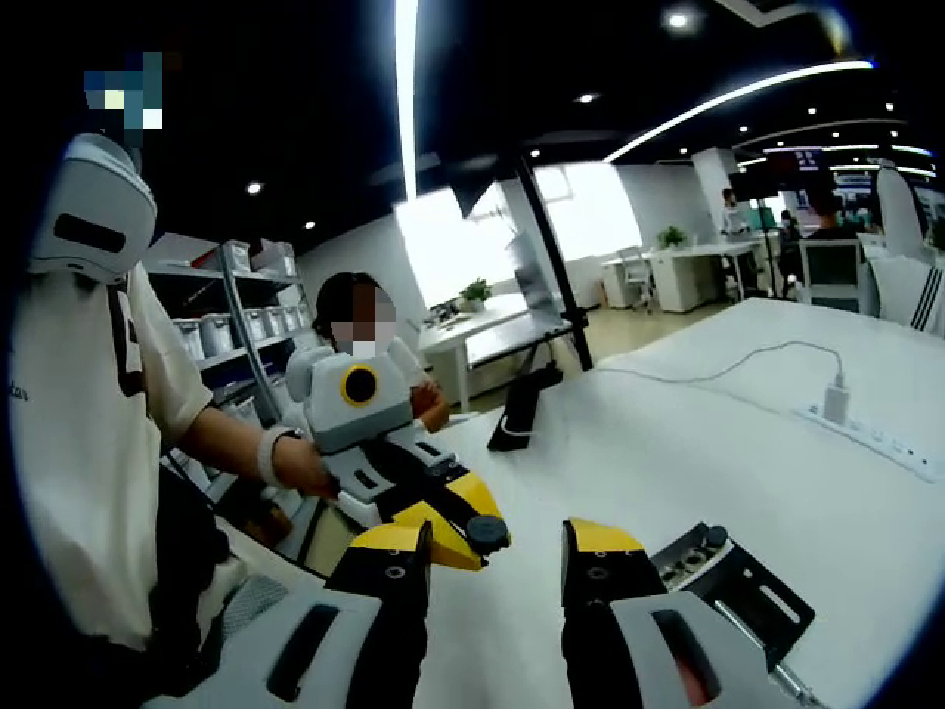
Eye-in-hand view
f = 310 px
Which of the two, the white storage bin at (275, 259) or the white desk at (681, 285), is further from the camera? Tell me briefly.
The white desk, I'd say.
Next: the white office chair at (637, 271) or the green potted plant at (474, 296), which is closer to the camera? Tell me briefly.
The green potted plant sits closer.
